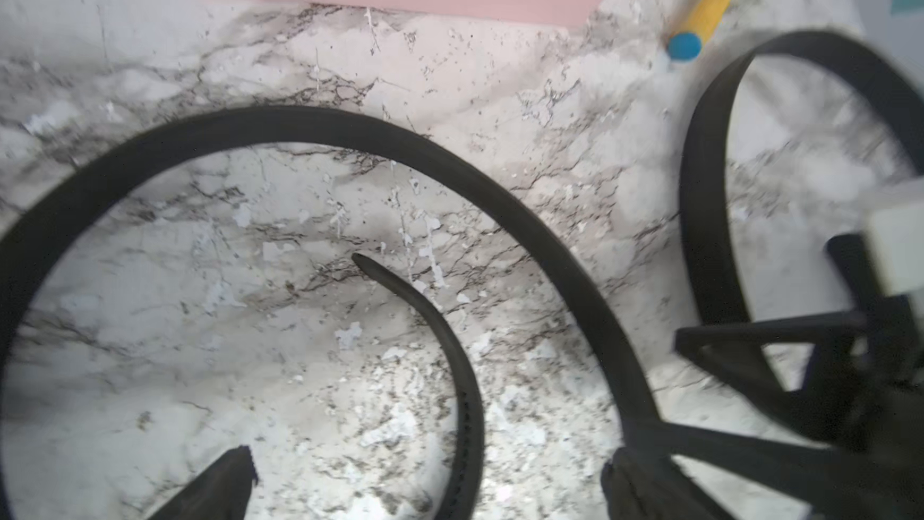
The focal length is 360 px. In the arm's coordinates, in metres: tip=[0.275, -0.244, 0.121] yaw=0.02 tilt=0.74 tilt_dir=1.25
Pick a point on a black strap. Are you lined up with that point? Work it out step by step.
Black strap: pixel (131, 165)
Going straight down, the gripper lands at: (364, 403)
Offset right in the image ~ -0.122 m
Offset up in the image ~ 0.112 m
Image right, in the arm's axes = (cos(yaw), sin(yaw)) = (cos(0.02), sin(0.02)) = (1.000, 0.020)
Image up, in the arm's axes = (-sin(yaw), cos(yaw)) = (-0.020, 1.000)
Move = offset right * image right + offset up * image up = -0.122 * (1.000, 0.020) + 0.112 * (-0.020, 1.000) = (-0.124, 0.110) m
New position = tip + move = (0.275, -0.244) + (-0.124, 0.110) = (0.151, -0.134) m
Length of the move = sqrt((-0.124)**2 + 0.110**2) = 0.166 m
Lined up (within 0.02 m)? 0.166 >= 0.02, so no
